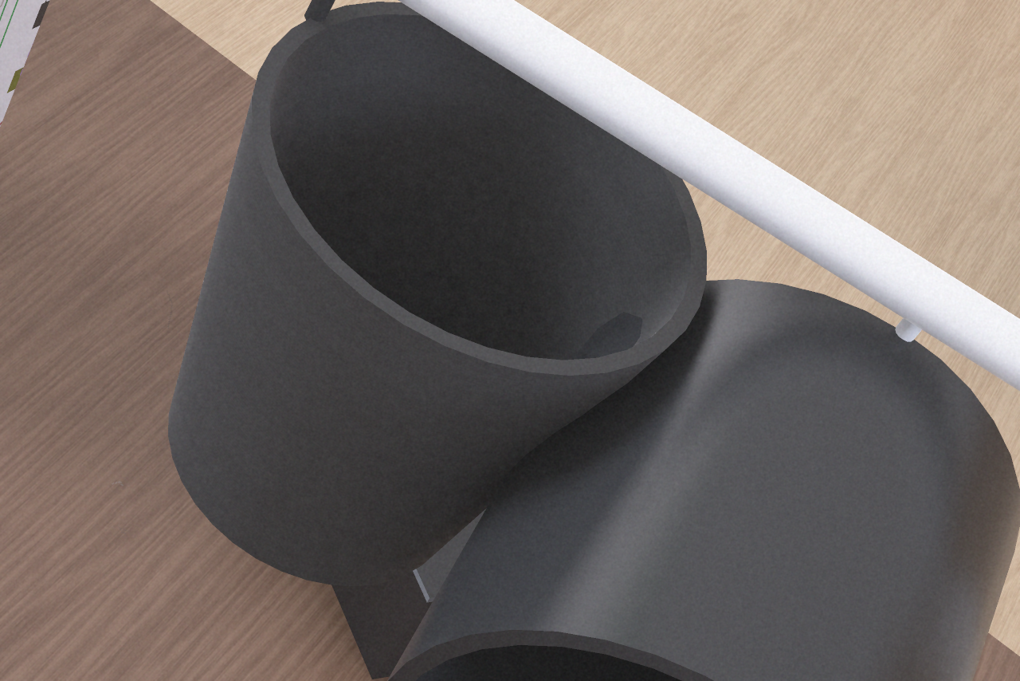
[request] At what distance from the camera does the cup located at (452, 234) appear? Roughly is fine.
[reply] 17 inches.
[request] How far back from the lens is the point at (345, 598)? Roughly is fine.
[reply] 26 inches.
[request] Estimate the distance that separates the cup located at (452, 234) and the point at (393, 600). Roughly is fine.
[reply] 9 inches.
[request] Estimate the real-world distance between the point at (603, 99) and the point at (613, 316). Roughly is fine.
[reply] 2 inches.
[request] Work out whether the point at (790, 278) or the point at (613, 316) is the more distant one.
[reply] The point at (790, 278).
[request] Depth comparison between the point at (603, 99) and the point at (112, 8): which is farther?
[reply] The point at (112, 8).
